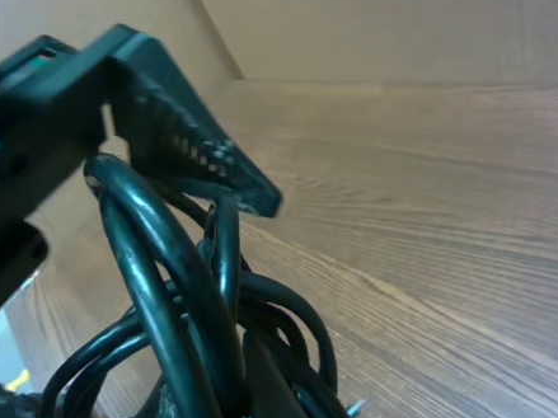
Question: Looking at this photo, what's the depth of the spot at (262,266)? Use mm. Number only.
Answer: 613

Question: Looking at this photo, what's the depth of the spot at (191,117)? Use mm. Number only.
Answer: 142

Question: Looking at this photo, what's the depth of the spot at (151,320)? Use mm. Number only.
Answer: 70

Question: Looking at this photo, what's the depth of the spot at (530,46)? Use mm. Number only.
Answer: 591

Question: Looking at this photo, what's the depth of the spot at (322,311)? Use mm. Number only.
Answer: 519

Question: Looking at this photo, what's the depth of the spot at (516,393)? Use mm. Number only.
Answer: 383

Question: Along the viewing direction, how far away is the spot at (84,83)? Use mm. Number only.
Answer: 131

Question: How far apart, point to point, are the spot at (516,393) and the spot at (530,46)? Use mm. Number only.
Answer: 455

